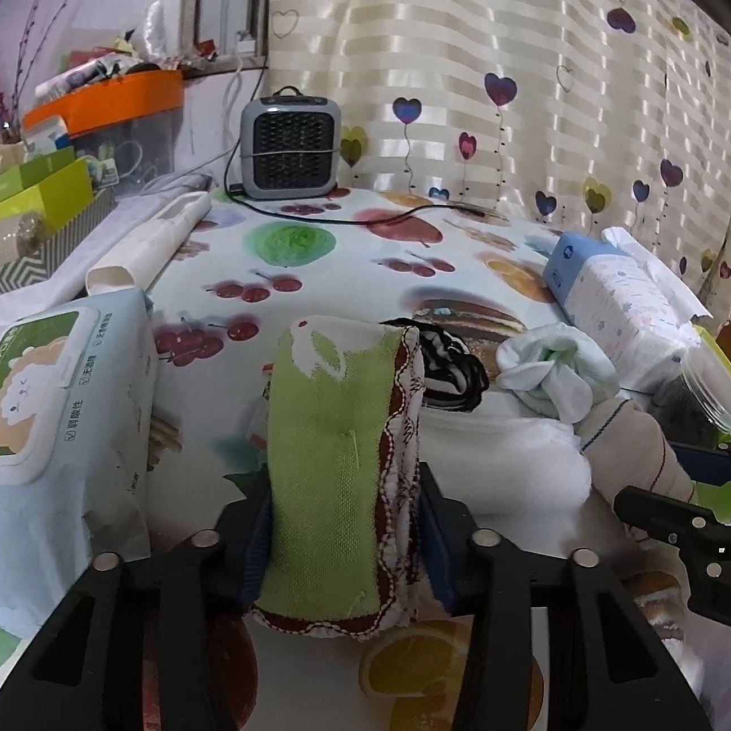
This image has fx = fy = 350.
> How wide do my fingers need to spread to hold the green cloth seen at (333, 461) (m)? Reply in plain English.
0.044 meters, roughly.
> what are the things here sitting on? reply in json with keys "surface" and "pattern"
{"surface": "a table with a white printed covering", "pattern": "fruit and other food, like cherries and burgers"}
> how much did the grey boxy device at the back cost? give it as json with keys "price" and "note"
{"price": null, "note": "can't tell from the photo, no price is visible on it"}
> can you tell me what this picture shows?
a black two-fingered gripper is holding a folded green cloth over a cluttered table, with rolled-up fabric items, packs of wipes and tissues, and a small grey heater-like device near a curtain with heart balloons on it.
